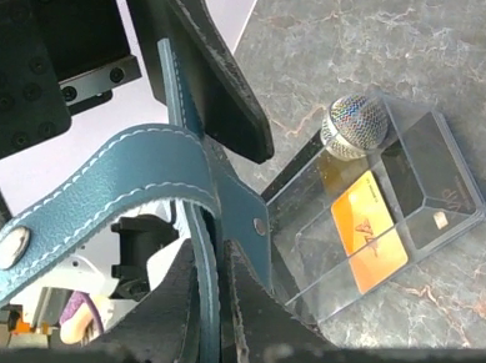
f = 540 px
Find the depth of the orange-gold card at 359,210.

Around 45.1 centimetres

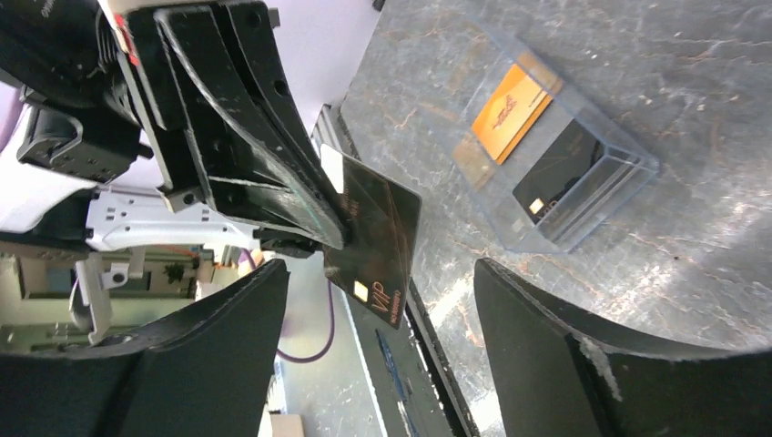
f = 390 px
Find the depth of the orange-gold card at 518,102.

Around 35.5 centimetres

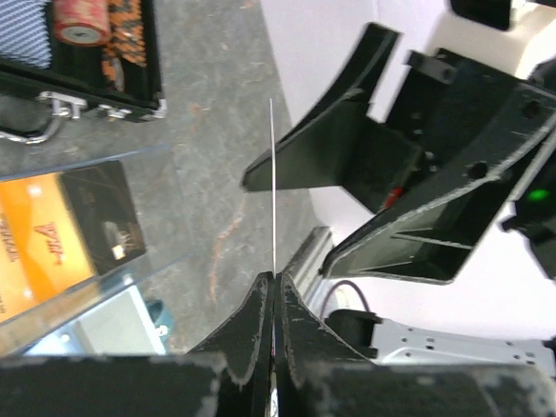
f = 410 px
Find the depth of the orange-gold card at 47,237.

Around 30.5 centimetres

